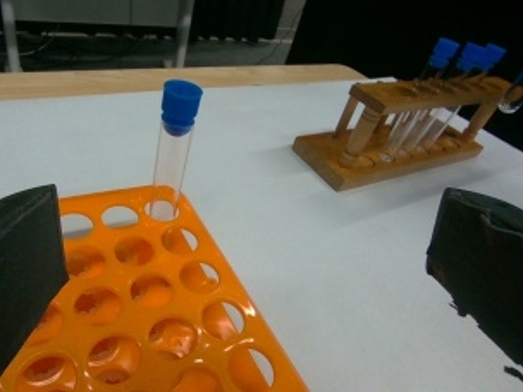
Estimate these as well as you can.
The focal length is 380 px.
<question>how wide would u say the blue-capped test tube @ (x=183, y=93) is</question>
<answer>0.014 m</answer>
<question>Tell me how far it is between the wooden rack @ (x=343, y=153) and the blue-capped test tube @ (x=183, y=93).</question>
<answer>0.217 m</answer>
<question>Need the closer of the blue-capped test tube @ (x=183, y=93) and the wooden rack @ (x=343, y=153) to the camera.</question>
<answer>the blue-capped test tube</answer>
